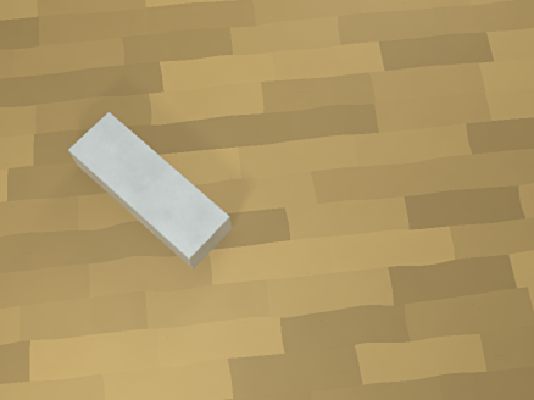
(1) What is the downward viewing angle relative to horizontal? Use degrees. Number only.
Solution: 71
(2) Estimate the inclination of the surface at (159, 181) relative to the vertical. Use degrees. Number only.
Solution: 90
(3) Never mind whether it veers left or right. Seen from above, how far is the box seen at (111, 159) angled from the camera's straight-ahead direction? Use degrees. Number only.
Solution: 49
